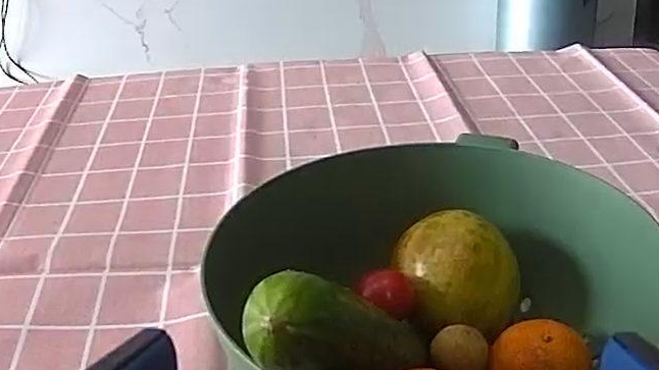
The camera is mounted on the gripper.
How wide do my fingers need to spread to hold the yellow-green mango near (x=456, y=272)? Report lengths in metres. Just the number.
0.051

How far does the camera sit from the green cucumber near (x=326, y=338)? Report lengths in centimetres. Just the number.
22.4

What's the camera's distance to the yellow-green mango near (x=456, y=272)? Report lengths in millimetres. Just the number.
336

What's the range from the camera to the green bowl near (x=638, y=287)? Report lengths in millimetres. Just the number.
323

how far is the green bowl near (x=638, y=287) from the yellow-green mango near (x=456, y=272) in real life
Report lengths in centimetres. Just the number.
8.1

